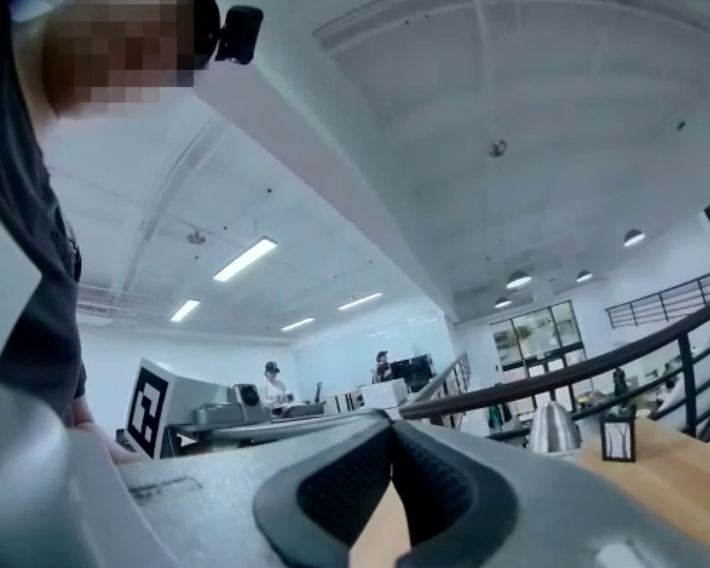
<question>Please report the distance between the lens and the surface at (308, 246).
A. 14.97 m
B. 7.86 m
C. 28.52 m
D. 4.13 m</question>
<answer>D.</answer>
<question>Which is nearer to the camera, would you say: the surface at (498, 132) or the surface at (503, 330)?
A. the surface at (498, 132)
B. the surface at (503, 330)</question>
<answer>A.</answer>
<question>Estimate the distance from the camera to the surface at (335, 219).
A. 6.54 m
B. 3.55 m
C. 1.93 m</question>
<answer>B.</answer>
